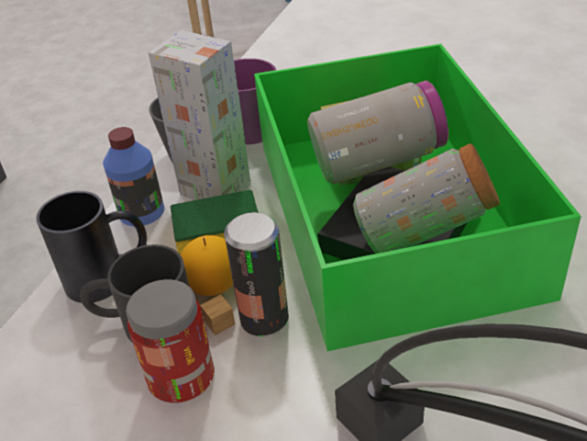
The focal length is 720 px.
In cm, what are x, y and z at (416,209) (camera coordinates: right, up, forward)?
(12.5, 1.1, 72.6)

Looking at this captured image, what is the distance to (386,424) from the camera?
61.8 centimetres

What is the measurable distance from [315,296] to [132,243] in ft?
0.890

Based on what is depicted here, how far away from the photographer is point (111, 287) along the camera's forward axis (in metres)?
0.725

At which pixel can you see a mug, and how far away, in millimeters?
(84, 243), 766 millimeters

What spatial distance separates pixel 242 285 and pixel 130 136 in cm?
26.0

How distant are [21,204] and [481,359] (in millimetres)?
1806

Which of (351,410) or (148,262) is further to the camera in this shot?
(148,262)

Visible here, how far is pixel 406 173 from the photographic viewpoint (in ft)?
2.456

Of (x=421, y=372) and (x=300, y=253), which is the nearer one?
(x=421, y=372)

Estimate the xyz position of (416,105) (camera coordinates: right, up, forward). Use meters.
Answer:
(0.140, 0.130, 0.810)

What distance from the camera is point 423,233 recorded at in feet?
2.427

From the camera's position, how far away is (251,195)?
35.36 inches

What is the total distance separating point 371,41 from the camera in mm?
1251

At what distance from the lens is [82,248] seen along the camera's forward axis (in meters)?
0.768

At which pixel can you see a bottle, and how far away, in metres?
(132, 176), 0.867 metres

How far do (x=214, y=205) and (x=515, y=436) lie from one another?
1.445 ft

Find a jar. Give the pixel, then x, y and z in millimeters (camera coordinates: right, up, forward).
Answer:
(426, 200), at (134, 20, 722)

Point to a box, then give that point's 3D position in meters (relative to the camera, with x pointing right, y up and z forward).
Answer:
[201,114], at (-0.107, 0.123, 0.838)

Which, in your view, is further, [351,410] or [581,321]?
[581,321]

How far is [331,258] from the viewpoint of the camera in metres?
0.841
